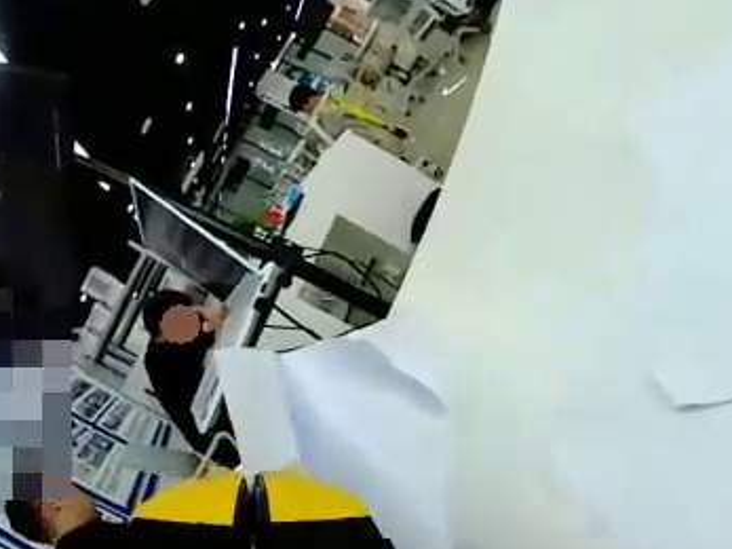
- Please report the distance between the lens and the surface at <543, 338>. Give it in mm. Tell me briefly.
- It's 294 millimeters away.
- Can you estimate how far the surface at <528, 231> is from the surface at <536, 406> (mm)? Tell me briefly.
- Roughly 161 millimeters in a straight line.
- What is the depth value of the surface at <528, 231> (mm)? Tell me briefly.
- The camera is 371 millimeters from the surface at <528, 231>.
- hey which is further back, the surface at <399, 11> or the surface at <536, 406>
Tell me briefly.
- That's the surface at <399, 11>.
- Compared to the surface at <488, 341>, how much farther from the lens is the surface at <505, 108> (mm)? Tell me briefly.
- The gap is 160 millimeters.
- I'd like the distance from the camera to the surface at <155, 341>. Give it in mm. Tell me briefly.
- Roughly 1856 millimeters.
